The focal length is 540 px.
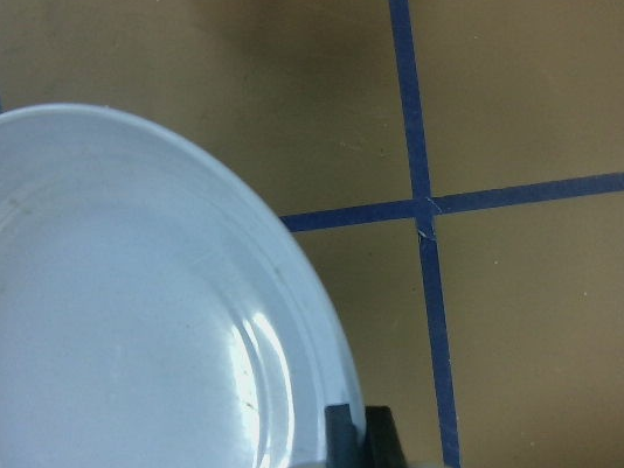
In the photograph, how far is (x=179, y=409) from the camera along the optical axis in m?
0.200

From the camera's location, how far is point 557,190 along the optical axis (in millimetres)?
283

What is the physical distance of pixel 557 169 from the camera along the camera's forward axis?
0.923 feet

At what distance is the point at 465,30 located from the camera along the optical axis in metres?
0.280

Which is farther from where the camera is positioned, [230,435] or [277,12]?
[277,12]

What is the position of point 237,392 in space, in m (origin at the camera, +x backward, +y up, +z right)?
(-0.196, -0.058, -0.027)

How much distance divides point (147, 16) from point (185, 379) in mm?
206

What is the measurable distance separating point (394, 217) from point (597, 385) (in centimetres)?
14.5

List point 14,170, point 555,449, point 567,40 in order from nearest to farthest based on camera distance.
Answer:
point 14,170 < point 567,40 < point 555,449

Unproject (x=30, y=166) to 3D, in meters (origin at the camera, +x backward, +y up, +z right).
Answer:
(-0.189, 0.023, -0.097)

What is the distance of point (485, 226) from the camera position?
0.950 ft

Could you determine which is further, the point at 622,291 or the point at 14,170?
the point at 622,291

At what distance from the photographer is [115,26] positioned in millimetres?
304

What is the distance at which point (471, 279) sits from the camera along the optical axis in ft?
0.964

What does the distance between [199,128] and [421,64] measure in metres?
0.126

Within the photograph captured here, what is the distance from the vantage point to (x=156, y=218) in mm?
189

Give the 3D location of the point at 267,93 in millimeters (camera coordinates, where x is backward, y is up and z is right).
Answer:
(-297, 77, -25)

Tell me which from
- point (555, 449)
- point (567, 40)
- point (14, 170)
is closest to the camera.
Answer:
point (14, 170)

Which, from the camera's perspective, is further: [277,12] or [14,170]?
[277,12]

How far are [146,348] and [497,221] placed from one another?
0.622ft

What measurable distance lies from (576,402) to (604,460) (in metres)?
0.038

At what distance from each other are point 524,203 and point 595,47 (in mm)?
86

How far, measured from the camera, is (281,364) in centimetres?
19.0
